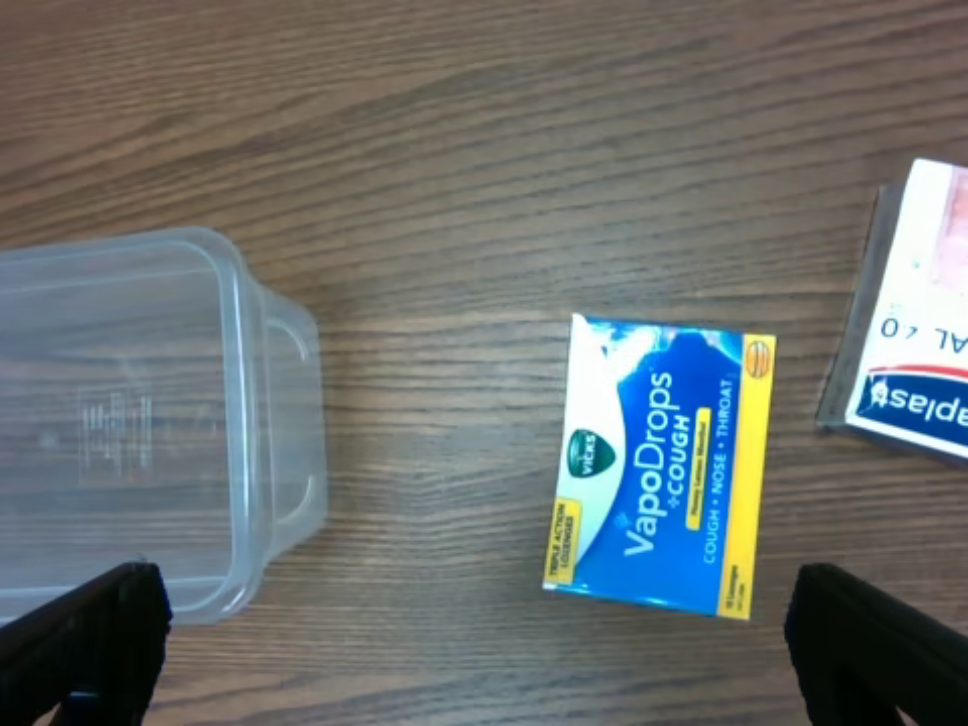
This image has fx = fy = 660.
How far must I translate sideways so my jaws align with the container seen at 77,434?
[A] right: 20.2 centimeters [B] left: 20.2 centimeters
[B]
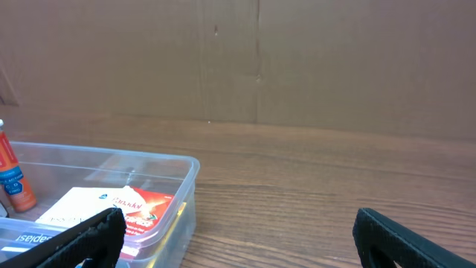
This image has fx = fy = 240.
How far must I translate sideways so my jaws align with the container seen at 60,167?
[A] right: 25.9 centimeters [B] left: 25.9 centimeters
[B]
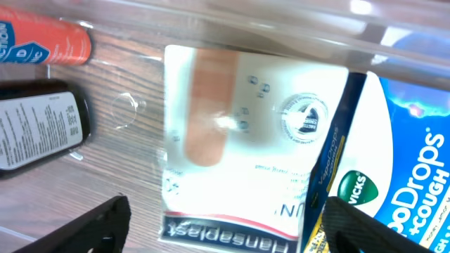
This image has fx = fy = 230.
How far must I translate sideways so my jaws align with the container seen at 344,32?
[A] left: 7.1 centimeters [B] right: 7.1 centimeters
[B]
